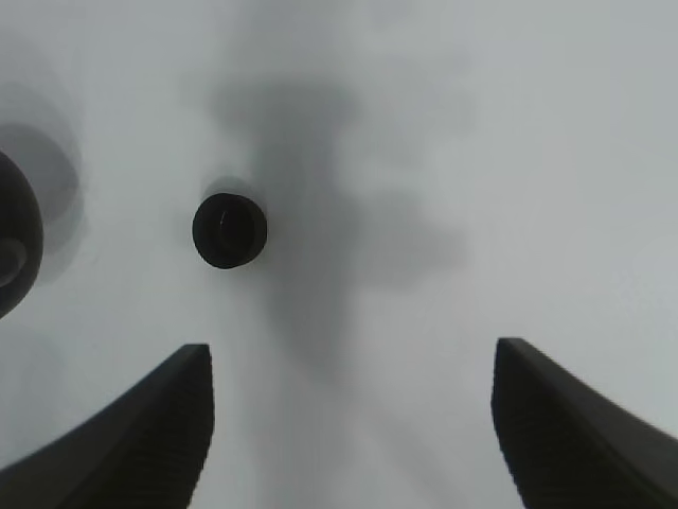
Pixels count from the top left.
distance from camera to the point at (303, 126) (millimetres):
335
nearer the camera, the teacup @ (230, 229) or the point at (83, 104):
teacup @ (230, 229)
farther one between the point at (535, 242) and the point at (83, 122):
point at (83, 122)
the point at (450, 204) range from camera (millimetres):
310
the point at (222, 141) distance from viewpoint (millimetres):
353
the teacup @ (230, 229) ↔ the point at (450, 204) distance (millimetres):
131
